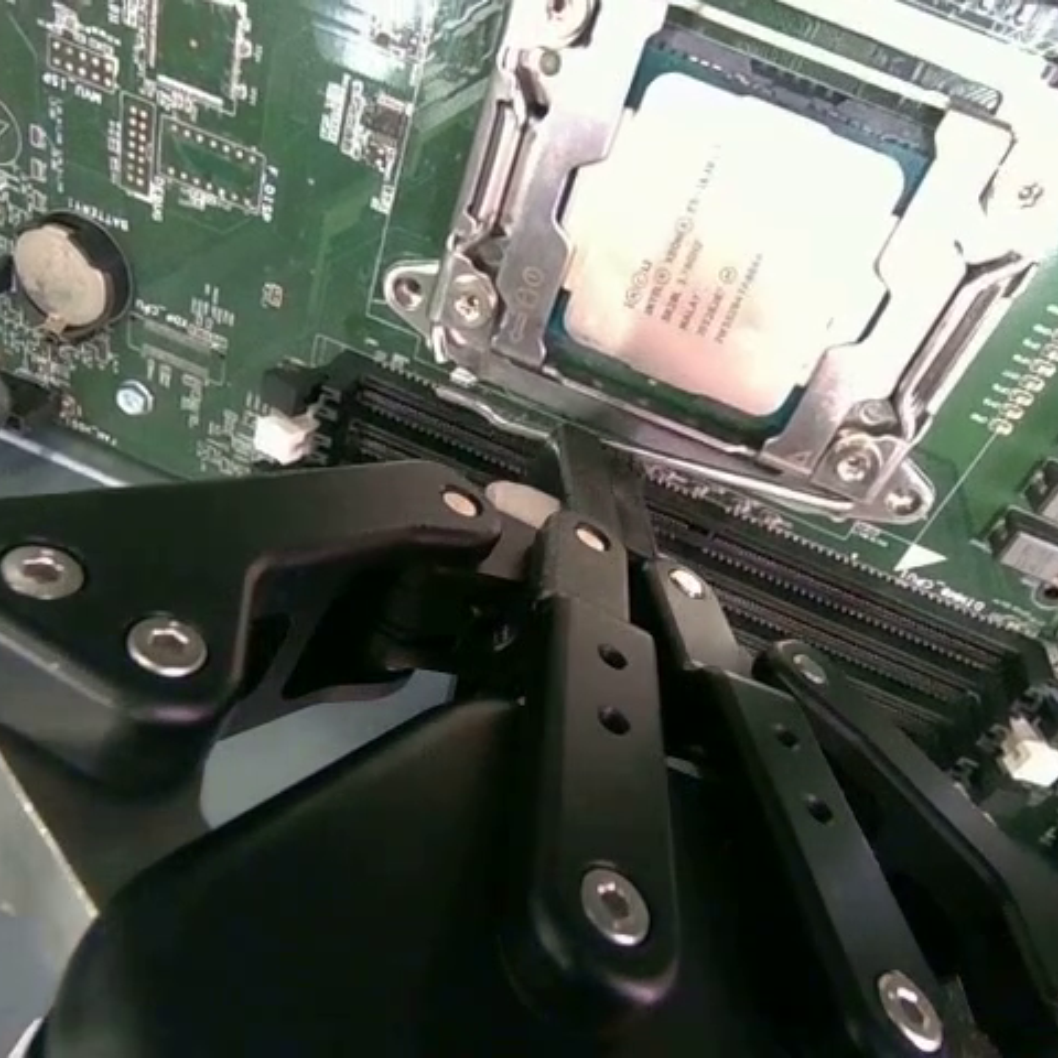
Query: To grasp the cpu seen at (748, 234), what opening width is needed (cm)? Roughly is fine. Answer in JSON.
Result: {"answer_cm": 5}
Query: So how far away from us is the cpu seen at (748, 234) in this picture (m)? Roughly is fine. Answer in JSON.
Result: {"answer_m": 0.13}
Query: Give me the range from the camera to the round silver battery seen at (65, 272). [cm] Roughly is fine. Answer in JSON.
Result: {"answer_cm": 17}
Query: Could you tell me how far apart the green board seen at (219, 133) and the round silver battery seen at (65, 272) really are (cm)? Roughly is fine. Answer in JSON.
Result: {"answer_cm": 4}
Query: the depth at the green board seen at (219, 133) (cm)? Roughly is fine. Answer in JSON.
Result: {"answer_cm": 15}
